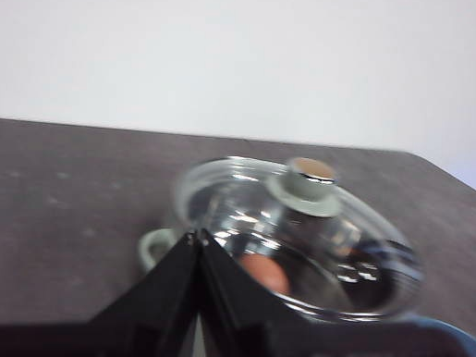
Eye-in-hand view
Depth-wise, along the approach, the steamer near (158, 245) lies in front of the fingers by 20 cm.
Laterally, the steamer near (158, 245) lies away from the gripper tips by 3 cm left.
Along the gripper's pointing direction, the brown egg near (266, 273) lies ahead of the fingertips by 23 cm.
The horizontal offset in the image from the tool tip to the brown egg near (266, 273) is 7 cm right.
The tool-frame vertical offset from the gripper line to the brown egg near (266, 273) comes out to 18 cm down.
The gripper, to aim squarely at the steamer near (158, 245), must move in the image down.
